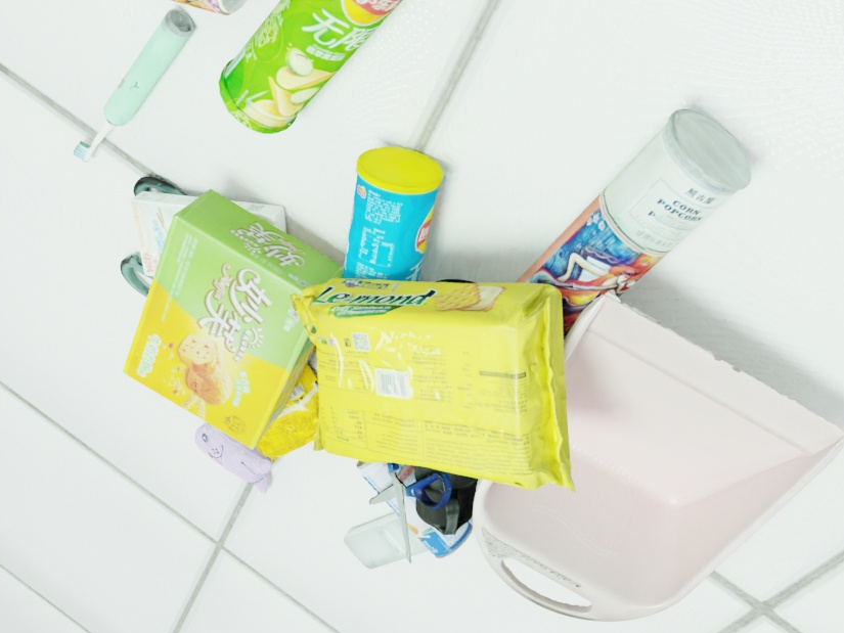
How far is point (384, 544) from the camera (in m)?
1.070
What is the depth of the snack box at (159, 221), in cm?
92.2
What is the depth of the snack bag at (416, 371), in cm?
75.2
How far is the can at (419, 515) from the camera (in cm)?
99.5
